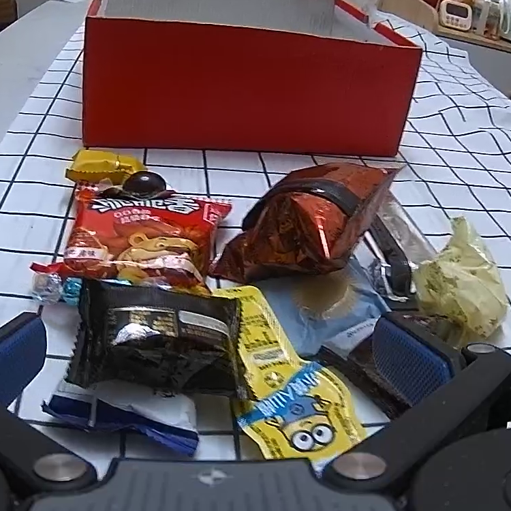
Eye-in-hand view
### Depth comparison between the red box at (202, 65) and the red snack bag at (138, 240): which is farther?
The red box is farther.

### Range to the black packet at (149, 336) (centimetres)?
Roughly 18.4 centimetres.

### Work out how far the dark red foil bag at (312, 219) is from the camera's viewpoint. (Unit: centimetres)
It's 24.0 centimetres away.

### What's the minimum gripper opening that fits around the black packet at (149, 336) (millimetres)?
Roughly 41 millimetres.

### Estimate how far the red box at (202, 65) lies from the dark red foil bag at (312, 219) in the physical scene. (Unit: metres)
About 0.181 metres, straight-line.

